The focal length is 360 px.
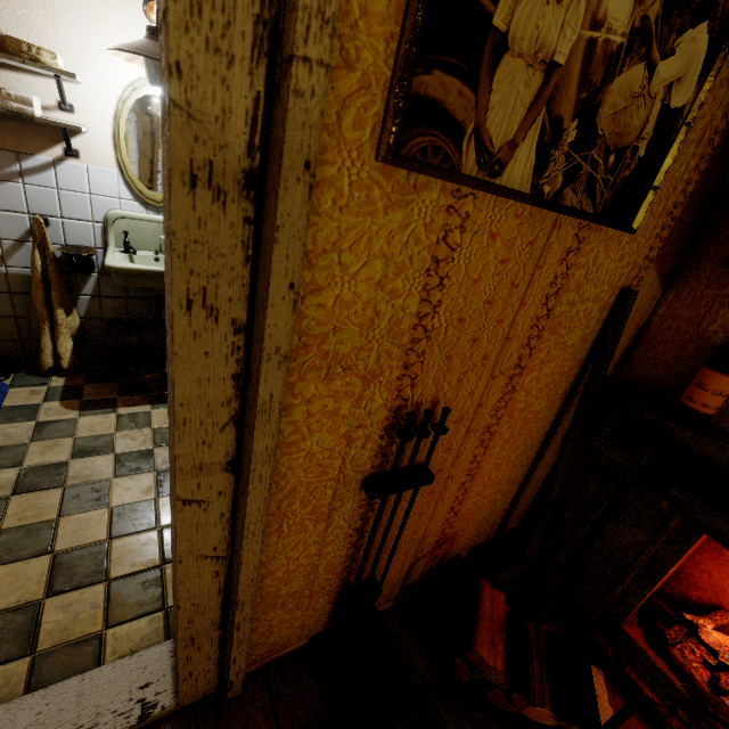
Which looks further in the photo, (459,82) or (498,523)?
(498,523)

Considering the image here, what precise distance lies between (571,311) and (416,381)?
64 cm

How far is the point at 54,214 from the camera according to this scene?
2498 mm

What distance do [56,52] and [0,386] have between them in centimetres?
208

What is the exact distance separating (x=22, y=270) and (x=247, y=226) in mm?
2964

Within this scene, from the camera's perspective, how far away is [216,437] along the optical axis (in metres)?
0.80

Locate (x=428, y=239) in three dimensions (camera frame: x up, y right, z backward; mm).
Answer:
(283, 146, -828)

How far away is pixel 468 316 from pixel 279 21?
74 centimetres

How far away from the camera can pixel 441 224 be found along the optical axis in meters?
0.82

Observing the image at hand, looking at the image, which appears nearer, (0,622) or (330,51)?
(330,51)

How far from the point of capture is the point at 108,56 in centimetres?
226

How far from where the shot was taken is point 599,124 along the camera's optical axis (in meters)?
0.90

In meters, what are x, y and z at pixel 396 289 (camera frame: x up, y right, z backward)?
(0.17, 0.08, -0.85)

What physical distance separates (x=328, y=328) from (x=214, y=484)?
460mm

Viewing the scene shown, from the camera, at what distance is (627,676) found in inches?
64.4

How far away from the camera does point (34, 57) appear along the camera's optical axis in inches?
76.7

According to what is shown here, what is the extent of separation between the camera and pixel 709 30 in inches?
36.0

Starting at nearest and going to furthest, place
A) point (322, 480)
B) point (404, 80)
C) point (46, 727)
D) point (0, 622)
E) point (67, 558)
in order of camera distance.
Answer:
point (404, 80) < point (322, 480) < point (46, 727) < point (0, 622) < point (67, 558)

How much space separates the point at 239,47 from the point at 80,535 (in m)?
2.11

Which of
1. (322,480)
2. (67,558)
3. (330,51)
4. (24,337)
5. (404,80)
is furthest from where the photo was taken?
(24,337)

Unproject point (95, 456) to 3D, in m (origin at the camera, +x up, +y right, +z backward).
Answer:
(-0.54, -1.60, -2.16)

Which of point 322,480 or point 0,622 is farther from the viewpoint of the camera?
point 0,622

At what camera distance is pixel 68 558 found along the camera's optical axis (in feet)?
5.36
